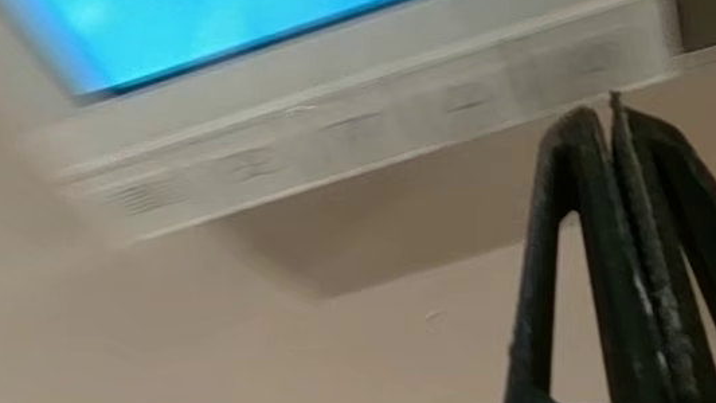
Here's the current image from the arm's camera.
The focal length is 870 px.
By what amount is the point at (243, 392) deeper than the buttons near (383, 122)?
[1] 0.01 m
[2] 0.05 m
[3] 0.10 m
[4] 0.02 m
3

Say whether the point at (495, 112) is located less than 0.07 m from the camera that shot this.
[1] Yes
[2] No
2

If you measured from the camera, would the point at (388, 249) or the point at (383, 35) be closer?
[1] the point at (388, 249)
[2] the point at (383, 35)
2

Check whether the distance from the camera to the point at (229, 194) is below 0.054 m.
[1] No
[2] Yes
1

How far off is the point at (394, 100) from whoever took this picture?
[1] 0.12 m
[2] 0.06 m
1

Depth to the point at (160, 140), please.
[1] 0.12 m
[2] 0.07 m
1

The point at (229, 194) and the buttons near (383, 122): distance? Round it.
0.03 m.

